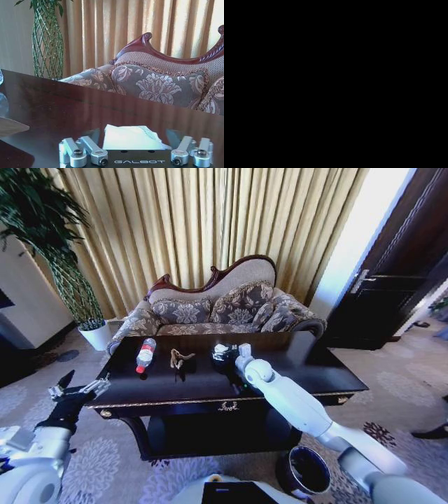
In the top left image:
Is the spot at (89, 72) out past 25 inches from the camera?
Yep
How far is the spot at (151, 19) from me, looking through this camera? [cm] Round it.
About 200 centimetres
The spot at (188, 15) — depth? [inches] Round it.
About 71 inches
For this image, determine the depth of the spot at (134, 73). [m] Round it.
About 1.36 metres
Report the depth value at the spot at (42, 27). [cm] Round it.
About 186 centimetres
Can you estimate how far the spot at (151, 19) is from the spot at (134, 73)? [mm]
About 936 millimetres
